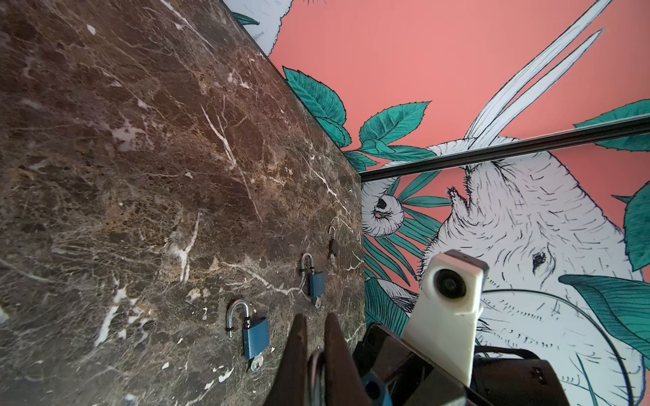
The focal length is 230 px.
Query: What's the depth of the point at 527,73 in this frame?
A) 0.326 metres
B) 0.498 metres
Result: B) 0.498 metres
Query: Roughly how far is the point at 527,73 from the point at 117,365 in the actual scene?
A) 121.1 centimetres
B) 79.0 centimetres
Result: B) 79.0 centimetres
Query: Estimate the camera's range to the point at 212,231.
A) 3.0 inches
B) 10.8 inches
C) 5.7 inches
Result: B) 10.8 inches
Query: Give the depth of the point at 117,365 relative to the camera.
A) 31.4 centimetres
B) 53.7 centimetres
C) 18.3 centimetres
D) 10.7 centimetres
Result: C) 18.3 centimetres
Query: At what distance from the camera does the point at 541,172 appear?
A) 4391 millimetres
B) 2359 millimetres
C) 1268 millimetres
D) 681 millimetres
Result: D) 681 millimetres
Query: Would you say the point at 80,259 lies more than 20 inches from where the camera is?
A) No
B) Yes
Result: A) No
